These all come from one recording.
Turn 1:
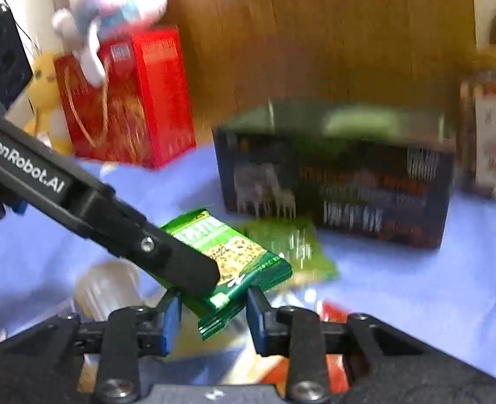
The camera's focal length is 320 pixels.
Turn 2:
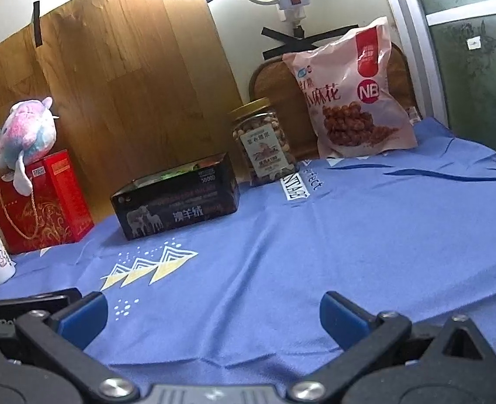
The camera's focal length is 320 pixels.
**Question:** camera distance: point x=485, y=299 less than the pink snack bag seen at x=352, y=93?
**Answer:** Yes

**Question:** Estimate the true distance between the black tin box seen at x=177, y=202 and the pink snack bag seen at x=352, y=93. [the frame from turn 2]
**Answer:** 0.351 m

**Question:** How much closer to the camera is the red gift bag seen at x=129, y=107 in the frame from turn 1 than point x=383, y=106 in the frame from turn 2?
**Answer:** 0.088 m

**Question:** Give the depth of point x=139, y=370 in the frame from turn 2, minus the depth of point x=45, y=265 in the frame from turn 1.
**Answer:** -0.040 m

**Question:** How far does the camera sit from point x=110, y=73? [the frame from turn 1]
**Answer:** 0.401 m

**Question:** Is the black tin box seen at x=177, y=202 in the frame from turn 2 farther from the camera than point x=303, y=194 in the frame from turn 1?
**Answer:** Yes

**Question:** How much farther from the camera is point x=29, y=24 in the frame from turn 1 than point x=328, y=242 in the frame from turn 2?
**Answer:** 0.244 m

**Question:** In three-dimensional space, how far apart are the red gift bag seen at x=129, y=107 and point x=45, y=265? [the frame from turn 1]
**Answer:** 0.249 m

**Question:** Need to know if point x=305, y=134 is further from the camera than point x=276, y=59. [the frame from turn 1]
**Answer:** No

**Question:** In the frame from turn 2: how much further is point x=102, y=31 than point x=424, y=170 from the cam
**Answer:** 0.172 m

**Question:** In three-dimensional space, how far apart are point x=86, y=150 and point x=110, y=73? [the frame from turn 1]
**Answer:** 0.160 m

